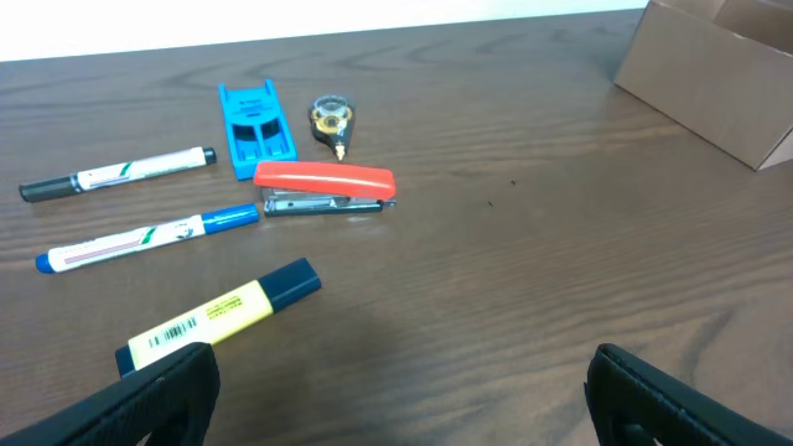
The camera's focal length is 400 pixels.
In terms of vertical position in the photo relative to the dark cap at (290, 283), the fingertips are further down.
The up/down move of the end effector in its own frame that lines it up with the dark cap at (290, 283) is 7.3 cm down.
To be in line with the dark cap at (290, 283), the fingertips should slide 6.8 cm to the left.
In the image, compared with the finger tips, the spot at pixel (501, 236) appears higher.
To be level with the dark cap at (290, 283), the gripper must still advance 13.9 cm.
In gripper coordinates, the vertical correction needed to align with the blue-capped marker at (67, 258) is 6.3 cm down.
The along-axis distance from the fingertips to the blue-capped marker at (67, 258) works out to 15.2 cm.
